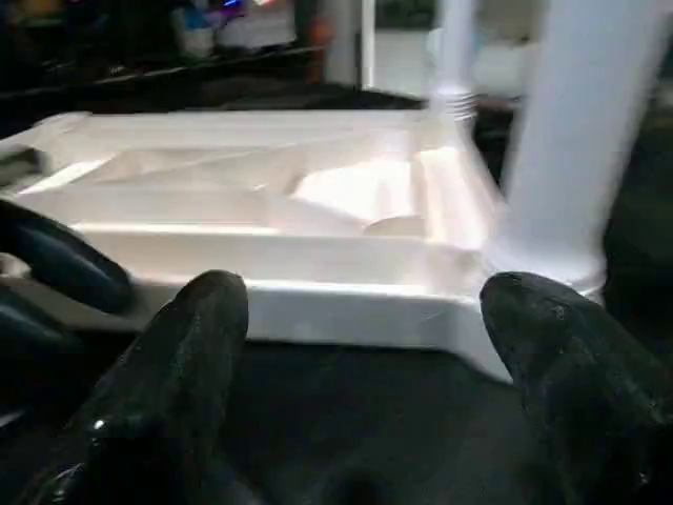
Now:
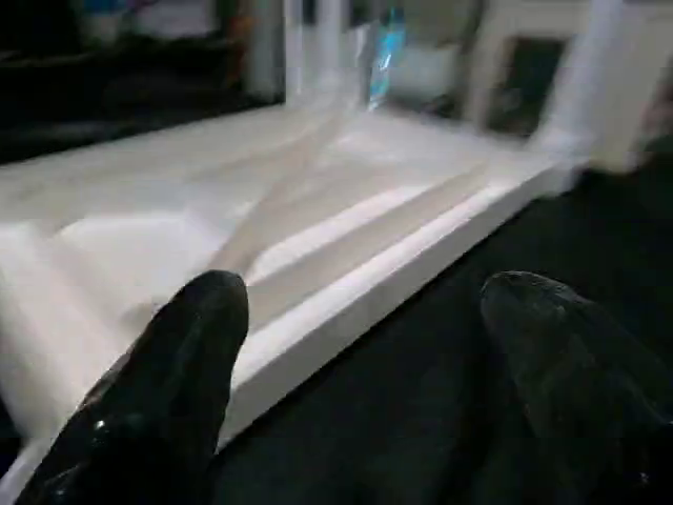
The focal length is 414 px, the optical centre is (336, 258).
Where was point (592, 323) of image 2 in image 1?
on the gripper
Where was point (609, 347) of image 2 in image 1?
on the gripper
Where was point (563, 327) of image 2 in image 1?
on the gripper
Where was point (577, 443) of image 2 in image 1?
on the gripper
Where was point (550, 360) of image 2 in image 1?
on the gripper
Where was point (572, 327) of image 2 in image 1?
on the gripper
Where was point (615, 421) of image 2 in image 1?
on the gripper
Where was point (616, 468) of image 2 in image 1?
on the gripper
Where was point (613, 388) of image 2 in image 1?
on the gripper
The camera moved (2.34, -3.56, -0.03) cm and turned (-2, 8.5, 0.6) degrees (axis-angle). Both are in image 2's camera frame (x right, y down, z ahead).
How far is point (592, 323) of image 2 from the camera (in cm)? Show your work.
Match in image 1: it moves with the camera, so can't triangulate
Estimated depth ~ 7.3 cm
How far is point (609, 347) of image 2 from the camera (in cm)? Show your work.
Match in image 1: it moves with the camera, so can't triangulate
Estimated depth ~ 6.9 cm
